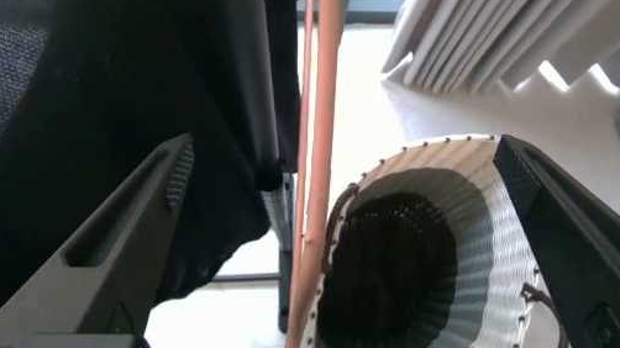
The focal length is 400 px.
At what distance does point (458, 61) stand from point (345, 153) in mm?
479

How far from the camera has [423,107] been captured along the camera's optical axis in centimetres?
145.4

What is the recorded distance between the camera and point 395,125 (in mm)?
1416

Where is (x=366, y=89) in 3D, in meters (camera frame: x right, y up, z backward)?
(0.206, 0.308, -1.439)

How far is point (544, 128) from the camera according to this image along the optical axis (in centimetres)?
146.1

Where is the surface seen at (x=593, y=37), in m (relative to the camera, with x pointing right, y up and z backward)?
(0.920, 0.443, -1.253)

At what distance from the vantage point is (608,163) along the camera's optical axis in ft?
4.73

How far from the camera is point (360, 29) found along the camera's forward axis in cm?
148.8

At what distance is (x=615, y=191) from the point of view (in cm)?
142.3

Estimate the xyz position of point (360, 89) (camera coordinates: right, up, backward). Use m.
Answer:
(0.183, 0.308, -1.440)

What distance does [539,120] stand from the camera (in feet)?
4.80

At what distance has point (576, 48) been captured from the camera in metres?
1.31

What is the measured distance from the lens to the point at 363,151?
4.570 ft

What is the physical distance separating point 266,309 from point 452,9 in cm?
105.8

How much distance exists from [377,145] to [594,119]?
0.85 metres

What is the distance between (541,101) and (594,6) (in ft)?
1.71

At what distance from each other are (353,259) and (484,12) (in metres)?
0.80
